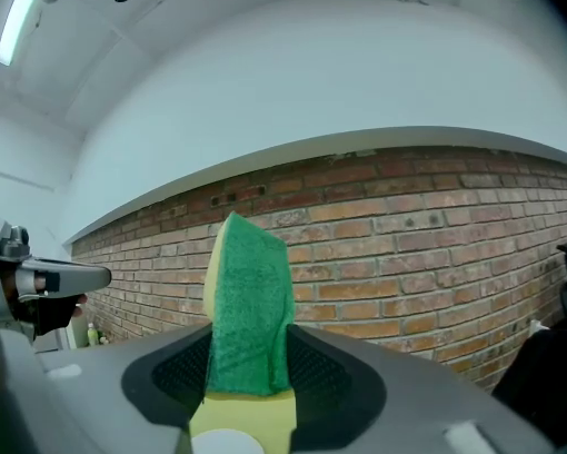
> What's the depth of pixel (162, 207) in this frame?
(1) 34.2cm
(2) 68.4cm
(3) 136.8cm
(2)
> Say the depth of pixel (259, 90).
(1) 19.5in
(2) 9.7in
(1)
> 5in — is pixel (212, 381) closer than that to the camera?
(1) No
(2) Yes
(2)
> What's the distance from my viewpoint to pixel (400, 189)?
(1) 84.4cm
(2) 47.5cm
(2)
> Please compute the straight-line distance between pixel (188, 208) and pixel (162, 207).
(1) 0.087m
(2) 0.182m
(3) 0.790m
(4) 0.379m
(2)
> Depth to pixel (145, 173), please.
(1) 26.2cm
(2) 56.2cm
(2)
